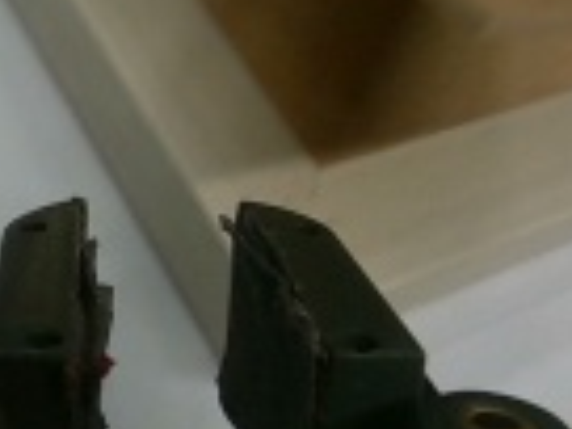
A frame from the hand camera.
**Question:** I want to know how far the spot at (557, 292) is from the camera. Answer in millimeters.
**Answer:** It's 187 mm away.

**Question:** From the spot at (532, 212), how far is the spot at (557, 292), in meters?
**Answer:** approx 0.018 m

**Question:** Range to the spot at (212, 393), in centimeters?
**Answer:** Somewhere near 14.6 cm.

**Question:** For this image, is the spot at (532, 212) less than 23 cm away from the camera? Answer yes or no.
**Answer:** yes

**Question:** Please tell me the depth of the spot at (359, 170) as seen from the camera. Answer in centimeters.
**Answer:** 16.8 cm, roughly.

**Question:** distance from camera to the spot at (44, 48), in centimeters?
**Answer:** Close to 16.9 cm.

